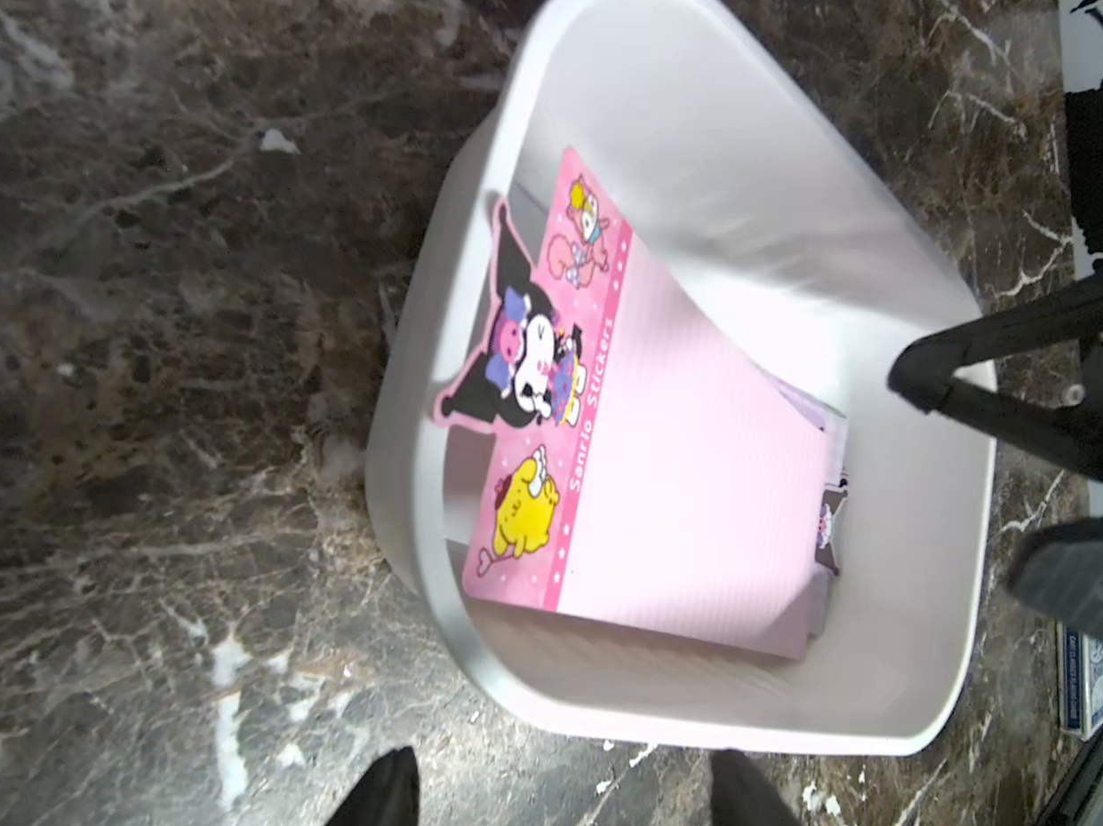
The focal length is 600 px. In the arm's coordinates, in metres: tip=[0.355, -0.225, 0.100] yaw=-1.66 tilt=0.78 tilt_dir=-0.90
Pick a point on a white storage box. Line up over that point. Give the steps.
White storage box: at (645, 82)
Spot straight below the gripper: (369, 644)
Error right in the image ≈ 0.057 m
Error up in the image ≈ 0.144 m
Image right, in the arm's axes = (cos(yaw), sin(yaw)) = (cos(-1.66), sin(-1.66)) = (-0.089, -0.996)
Image up, in the arm's axes = (-sin(yaw), cos(yaw)) = (0.996, -0.089)
Move = error right · image right + error up · image up = 0.057 · (-0.089, -0.996) + 0.144 · (0.996, -0.089) = (0.138, -0.070) m
Target = tip + move = (0.355, -0.225) + (0.138, -0.070) = (0.493, -0.295) m
Length of the move = √(0.138² + (-0.070)²) = 0.155 m
Already lined up (within 0.02 m)? 0.155 ≥ 0.02, so no
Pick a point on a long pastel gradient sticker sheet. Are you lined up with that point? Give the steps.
Long pastel gradient sticker sheet: at (663, 466)
Spot straight below the gripper: (369, 644)
Error right in the image ≈ 0.100 m
Error up in the image ≈ 0.045 m
Image right, in the arm's axes = (cos(yaw), sin(yaw)) = (cos(-1.66), sin(-1.66)) = (-0.089, -0.996)
Image up, in the arm's axes = (-sin(yaw), cos(yaw)) = (0.996, -0.089)
Move = error right · image right + error up · image up = 0.100 · (-0.089, -0.996) + 0.045 · (0.996, -0.089) = (0.036, -0.104) m
Target = tip + move = (0.355, -0.225) + (0.036, -0.104) = (0.391, -0.329) m
Length of the move = √(0.036² + (-0.104)²) = 0.110 m
Lined up (within 0.02 m)? 0.110 ≥ 0.02, so no
